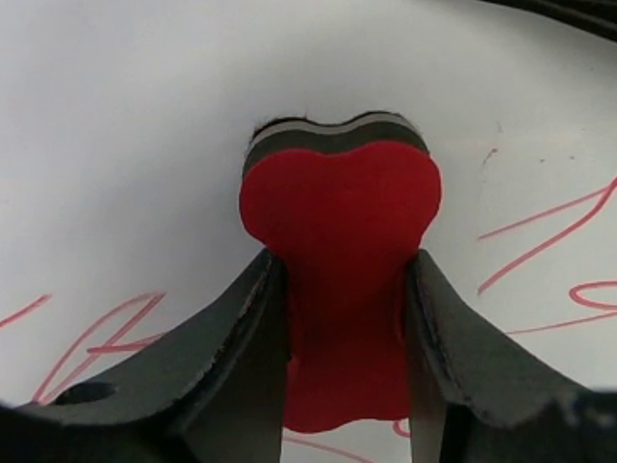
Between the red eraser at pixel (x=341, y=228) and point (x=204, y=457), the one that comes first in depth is point (x=204, y=457).
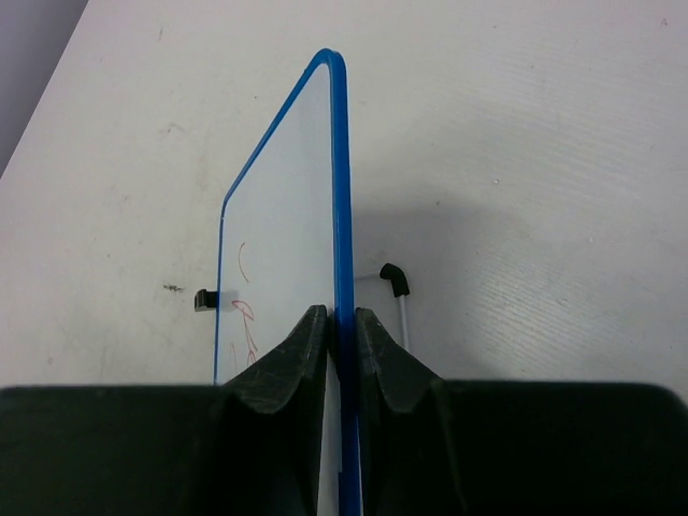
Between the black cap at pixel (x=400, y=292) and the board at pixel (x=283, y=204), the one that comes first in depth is the board.
